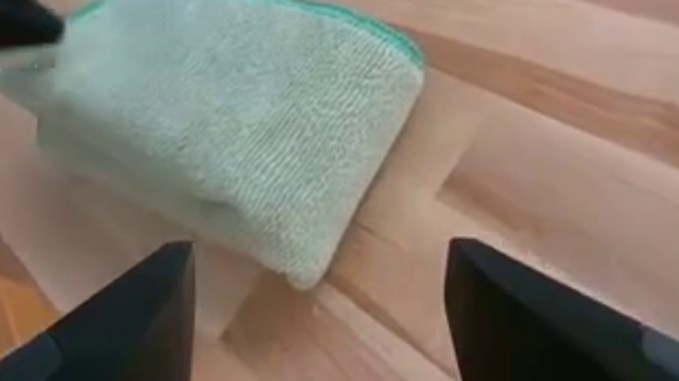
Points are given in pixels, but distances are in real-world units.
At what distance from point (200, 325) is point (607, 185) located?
0.525 ft

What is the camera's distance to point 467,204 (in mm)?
254

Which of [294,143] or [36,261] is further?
[36,261]

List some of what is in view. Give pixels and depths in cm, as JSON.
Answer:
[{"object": "folded pale green towel", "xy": [228, 112], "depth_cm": 25.8}]

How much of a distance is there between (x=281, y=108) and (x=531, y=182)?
0.09 m

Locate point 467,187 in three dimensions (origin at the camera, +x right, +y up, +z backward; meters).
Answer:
(0.044, 0.002, -0.256)

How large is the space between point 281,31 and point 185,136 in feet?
0.18

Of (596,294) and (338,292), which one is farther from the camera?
(338,292)

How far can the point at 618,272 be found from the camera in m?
0.22

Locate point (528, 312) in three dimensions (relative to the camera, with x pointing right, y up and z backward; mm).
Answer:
(21, -13, -83)

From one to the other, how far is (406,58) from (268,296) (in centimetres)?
10.4

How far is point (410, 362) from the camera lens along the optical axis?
24.1 centimetres

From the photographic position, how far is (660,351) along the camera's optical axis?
0.243 ft

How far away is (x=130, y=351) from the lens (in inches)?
2.76

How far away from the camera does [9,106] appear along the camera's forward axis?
425 mm

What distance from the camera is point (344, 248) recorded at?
0.27 metres

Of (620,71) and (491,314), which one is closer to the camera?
(491,314)

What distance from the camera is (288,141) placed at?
24.9cm
